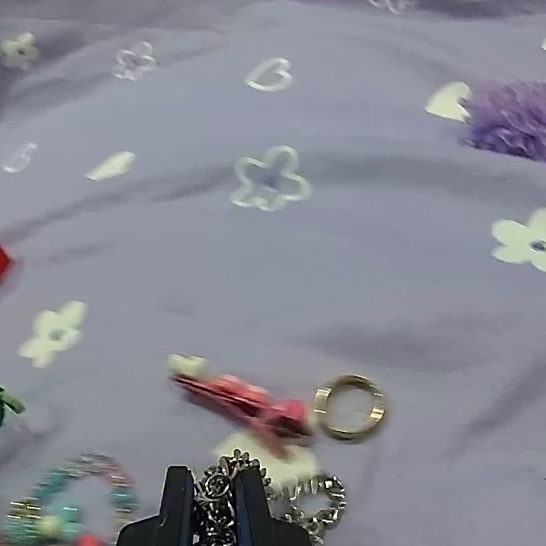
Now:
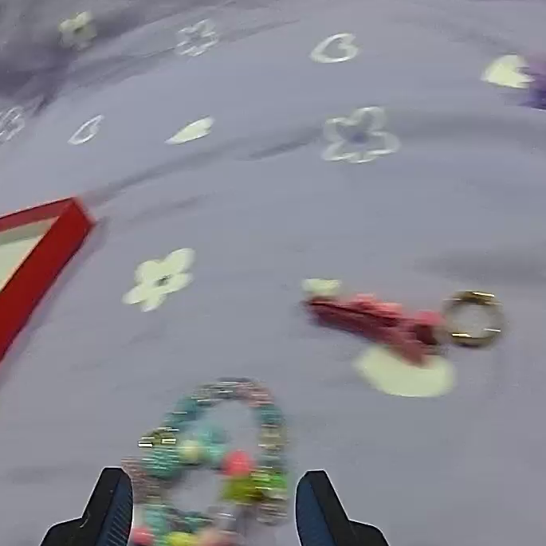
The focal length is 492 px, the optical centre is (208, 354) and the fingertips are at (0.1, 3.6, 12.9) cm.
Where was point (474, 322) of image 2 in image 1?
[351, 413]
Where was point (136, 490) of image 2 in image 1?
out of view
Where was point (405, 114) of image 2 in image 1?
[323, 154]
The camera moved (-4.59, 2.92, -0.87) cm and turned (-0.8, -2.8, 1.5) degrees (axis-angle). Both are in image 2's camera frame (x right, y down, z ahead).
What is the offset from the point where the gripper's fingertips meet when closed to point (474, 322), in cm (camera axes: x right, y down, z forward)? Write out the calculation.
Match in image 1: (351, 413)
Lens distortion: too large to triangulate
Depth by eye ~ 17.2 cm
Right of the camera ~ 10.4 cm
Down from the camera ~ -1.2 cm
From the fingertips = (right, down, depth) - fingertips = (10.4, -1.2, 17.2) - (0.1, 3.6, 12.9) = (10.3, -4.8, 4.3) cm
Would closing now pinch that exact spot? no
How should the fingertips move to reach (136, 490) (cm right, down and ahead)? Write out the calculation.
Match in image 1: out of view, so can't triangulate
Depth by eye ~ 18.8 cm
Right of the camera ~ -2.8 cm
Down from the camera ~ 5.4 cm
From the fingertips = (right, down, depth) - fingertips = (-2.8, 5.4, 18.8) - (0.1, 3.6, 12.9) = (-2.9, 1.8, 5.9) cm
Would closing now pinch that exact spot? no
